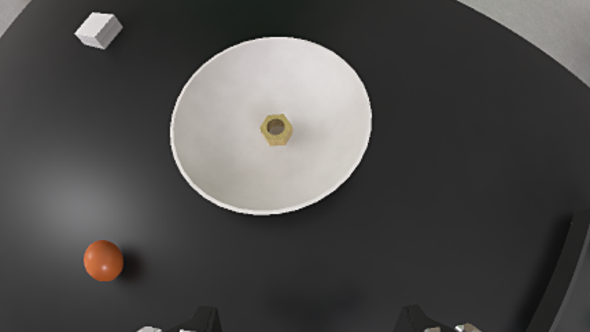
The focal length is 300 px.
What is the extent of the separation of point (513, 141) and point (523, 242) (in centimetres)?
10.8

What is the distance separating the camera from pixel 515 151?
26.7cm

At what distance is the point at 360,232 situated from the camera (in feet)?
0.823

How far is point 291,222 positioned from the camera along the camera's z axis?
10.13 inches

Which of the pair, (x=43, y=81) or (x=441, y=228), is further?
(x=43, y=81)

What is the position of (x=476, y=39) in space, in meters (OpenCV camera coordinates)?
(0.236, -0.170, 0.322)

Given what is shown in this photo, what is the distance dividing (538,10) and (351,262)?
1.922 metres

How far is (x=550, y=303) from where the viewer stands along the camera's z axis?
19.4cm

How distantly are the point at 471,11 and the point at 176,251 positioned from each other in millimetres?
476

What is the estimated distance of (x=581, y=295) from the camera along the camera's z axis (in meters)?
0.203

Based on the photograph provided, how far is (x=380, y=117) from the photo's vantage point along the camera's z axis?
0.288 metres

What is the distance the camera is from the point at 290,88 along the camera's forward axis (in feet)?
0.977

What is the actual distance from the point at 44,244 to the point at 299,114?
0.333 meters

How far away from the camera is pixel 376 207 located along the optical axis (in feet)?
0.844

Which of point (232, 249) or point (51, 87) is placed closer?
point (232, 249)

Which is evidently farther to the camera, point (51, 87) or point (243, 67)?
point (51, 87)

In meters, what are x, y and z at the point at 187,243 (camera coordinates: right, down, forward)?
(-0.098, 0.070, 0.256)
